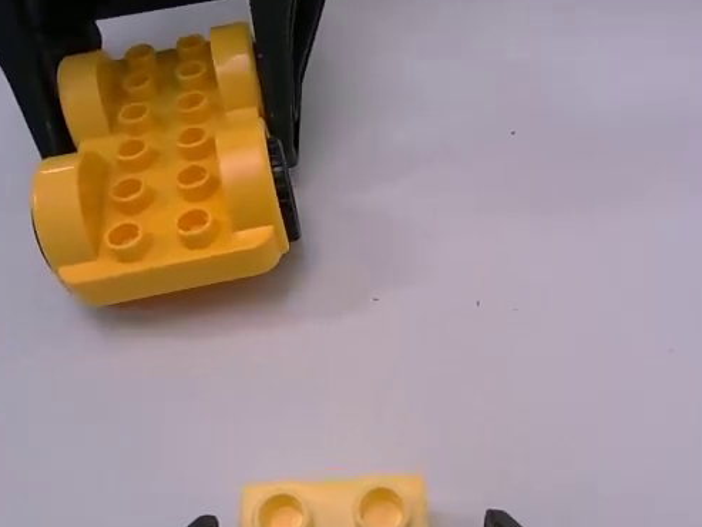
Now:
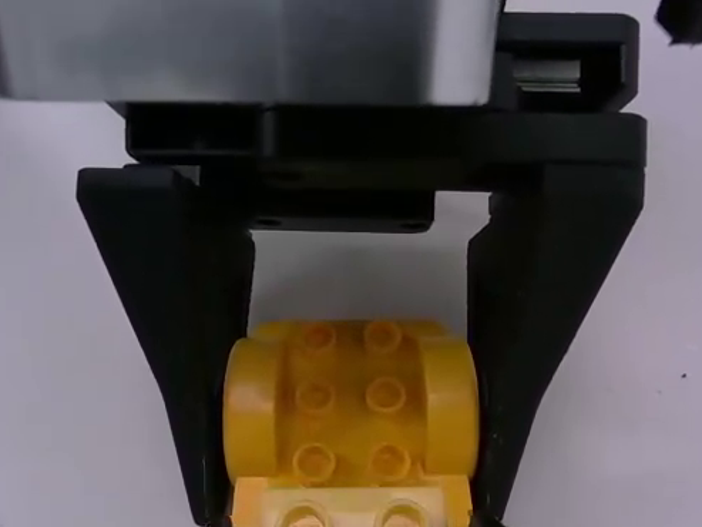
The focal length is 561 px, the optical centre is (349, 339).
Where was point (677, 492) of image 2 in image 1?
[508, 211]
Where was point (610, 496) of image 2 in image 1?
[452, 221]
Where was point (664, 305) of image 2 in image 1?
[496, 95]
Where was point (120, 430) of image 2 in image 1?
[13, 243]
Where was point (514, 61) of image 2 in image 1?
out of view
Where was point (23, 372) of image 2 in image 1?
out of view
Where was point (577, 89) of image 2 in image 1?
out of view
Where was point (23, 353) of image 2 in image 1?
out of view
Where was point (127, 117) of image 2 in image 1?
moved
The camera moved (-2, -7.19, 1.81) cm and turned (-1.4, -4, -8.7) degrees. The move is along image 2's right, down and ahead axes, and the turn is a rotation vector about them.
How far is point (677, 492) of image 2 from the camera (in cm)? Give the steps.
Same point in image 1: (508, 211)
Lens distortion: small
With the camera's turn undone = (508, 211) rotated by (1.4, 4, 8.7) degrees = (571, 223)
Parallax in y = 223 - 492 = -269 px
Pixels from centre = 223 - 339 = -116 px
Depth = (focal length * move down - pixels from centre * move ahead) / parallax = (561 * (-7.19) - (-116) * 1.81) / (-269) = (-4033.59 - (-209.96)) / (-269) = -3823.63 / (-269) = 14.2 cm
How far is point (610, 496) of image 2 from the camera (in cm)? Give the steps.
Same point in image 1: (452, 221)
Lens distortion: small
With the camera's turn undone = (452, 221) rotated by (1.4, 4, 8.7) degrees = (512, 225)
Parallax in y = 225 - 496 = -271 px
Pixels from centre = 225 - 339 = -114 px
Depth = (focal length * move down - pixels from centre * move ahead) / parallax = (561 * (-7.19) - (-114) * 1.81) / (-271) = (-4033.59 - (-206.34)) / (-271) = -3827.25 / (-271) = 14.1 cm
